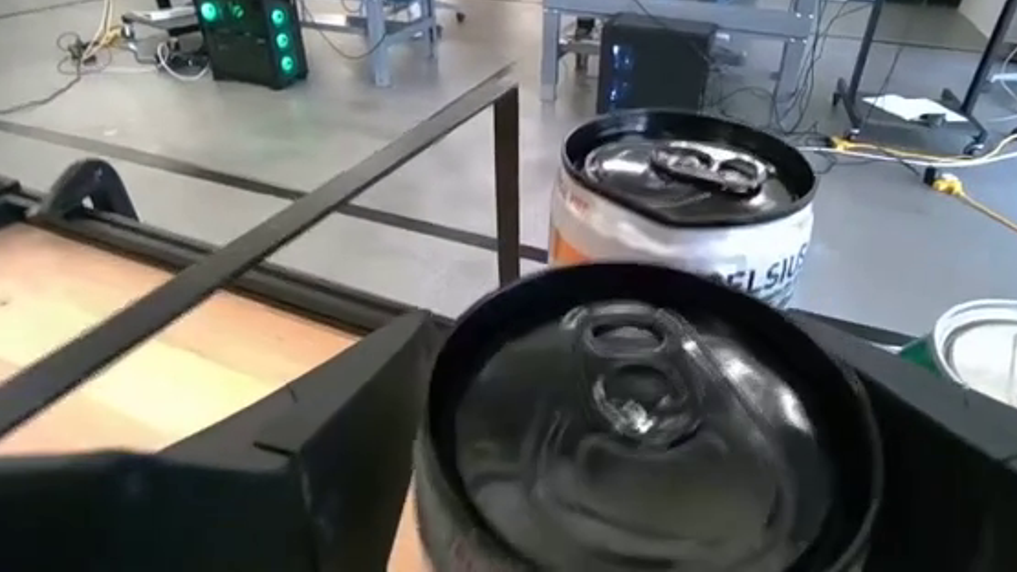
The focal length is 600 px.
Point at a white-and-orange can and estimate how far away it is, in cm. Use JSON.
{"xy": [686, 213], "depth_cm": 11.6}
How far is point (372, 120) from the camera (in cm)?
267.5
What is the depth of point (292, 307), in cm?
38.4
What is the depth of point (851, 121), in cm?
272.3
